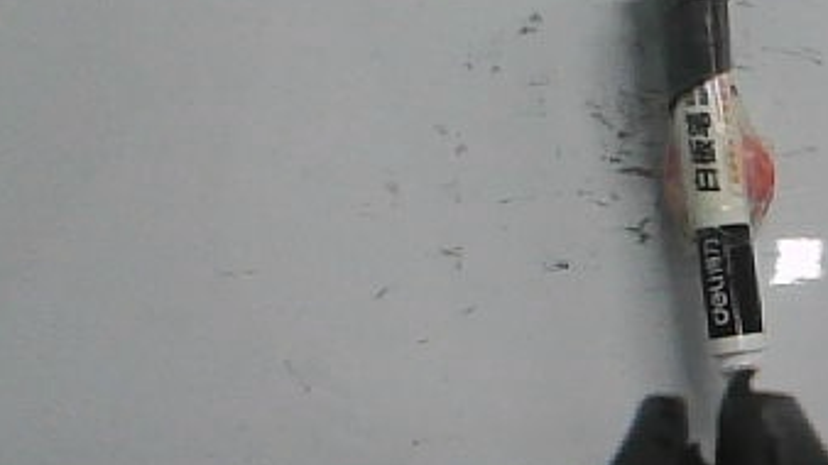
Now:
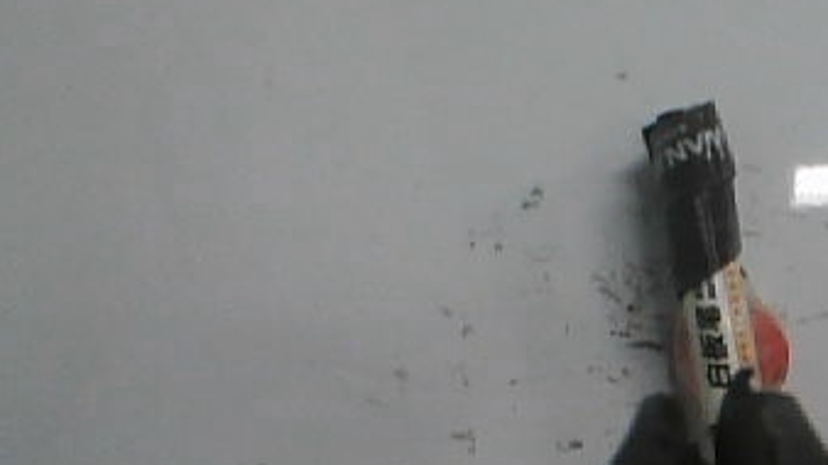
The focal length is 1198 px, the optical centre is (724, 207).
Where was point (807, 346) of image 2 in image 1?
[793, 178]
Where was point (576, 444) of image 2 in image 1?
[563, 265]
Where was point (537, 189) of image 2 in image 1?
[536, 16]
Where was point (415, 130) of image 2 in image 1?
out of view
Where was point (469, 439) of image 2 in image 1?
[457, 254]
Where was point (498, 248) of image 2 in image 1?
[495, 70]
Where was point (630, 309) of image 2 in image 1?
[621, 136]
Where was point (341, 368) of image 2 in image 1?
[335, 180]
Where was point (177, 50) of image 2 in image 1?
out of view
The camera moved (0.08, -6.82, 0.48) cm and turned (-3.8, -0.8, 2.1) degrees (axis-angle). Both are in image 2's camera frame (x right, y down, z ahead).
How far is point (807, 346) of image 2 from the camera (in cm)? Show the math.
Same point in image 1: (793, 178)
Lens distortion: small
With the camera's turn undone = (793, 178) rotated by (3.8, 0.8, -2.1) degrees = (808, 95)
Shift in y = 95 − 346 = -251 px
Pixels from centre = 95 − 207 = -112 px
Depth = (focal length × move down − pixels from centre × move ahead) / shift = (1198 × (-6.82) − (-112) × 0.48) / (-251) = (-8170.36 − (-53.76)) / (-251) = -8116.6 / (-251) = 32.3 cm
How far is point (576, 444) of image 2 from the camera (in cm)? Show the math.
Same point in image 1: (563, 265)
Lens distortion: small
With the camera's turn undone = (563, 265) rotated by (3.8, 0.8, -2.1) degrees = (581, 191)
Shift in y = 191 − 444 = -253 px
Pixels from centre = 191 − 207 = -16 px
Depth = (focal length × move down − pixels from centre × move ahead) / shift = (1198 × (-6.82) − (-16) × 0.48) / (-253) = (-8170.36 − (-7.68)) / (-253) = -8162.68 / (-253) = 32.3 cm
